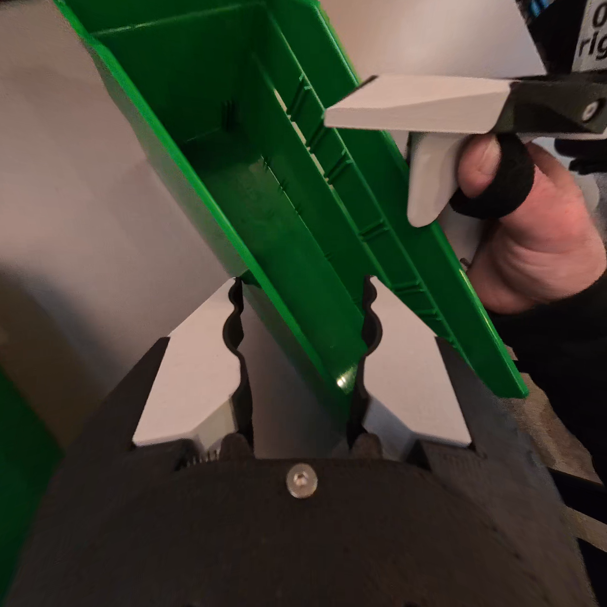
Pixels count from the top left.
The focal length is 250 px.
What is the Euclidean distance between the surface at x=255, y=190 and the surface at x=100, y=471, in metres?
0.196 meters.
What is the Euclidean distance between the bin at x=269, y=184 and the surface at x=193, y=54, in metres?
0.086 meters.
What is the Euclidean distance between the surface at x=272, y=175 and the surface at x=48, y=228, in metres?
0.154 meters.
What is the Euclidean distance between the surface at x=500, y=368 and the surface at x=477, y=412, in metres?
0.116 meters.
